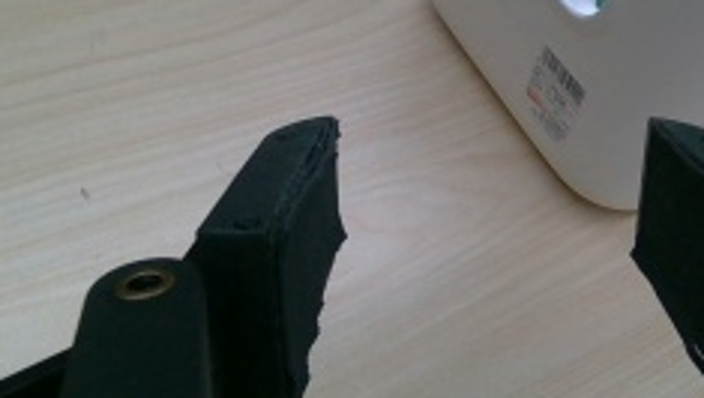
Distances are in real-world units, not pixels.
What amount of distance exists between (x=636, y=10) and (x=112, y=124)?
213 millimetres

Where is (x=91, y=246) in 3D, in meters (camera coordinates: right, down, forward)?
(-0.095, 0.017, 0.257)

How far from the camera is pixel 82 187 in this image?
27.0cm

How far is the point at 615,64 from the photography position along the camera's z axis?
19.5 cm

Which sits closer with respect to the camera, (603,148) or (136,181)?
(603,148)

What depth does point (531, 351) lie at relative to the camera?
0.23 m

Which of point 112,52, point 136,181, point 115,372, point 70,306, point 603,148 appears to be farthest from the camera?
point 112,52

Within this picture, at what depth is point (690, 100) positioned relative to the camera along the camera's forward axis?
7.35 inches

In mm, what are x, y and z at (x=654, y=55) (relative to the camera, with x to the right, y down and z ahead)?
(89, -42, 180)

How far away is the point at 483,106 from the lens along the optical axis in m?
0.29

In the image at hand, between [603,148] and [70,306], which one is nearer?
[603,148]

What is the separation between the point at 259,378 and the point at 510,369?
170 mm

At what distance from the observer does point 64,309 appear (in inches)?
9.63

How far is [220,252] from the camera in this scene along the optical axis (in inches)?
3.01

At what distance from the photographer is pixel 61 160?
276mm

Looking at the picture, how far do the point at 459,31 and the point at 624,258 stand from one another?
124mm

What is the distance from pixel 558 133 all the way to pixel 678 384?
101 mm

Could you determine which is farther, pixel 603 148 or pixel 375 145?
pixel 375 145

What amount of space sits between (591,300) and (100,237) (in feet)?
0.61

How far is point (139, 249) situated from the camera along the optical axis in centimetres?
25.6

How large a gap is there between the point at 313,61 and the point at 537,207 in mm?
123

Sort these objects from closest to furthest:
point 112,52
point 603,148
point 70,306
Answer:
point 603,148
point 70,306
point 112,52

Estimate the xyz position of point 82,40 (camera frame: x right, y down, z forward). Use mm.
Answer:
(-122, -73, 308)
